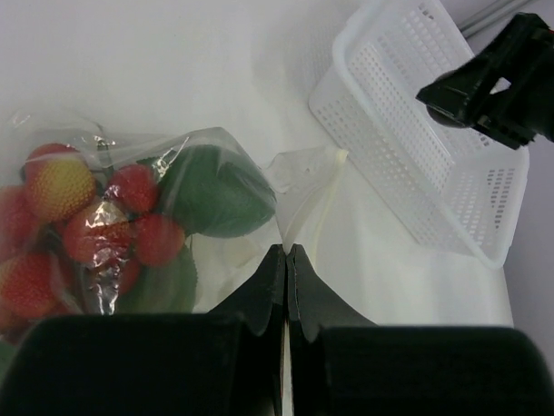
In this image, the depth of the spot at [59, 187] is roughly 0.227 metres.
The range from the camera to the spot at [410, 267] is 0.503 metres.
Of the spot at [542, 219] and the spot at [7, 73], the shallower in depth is the spot at [7, 73].
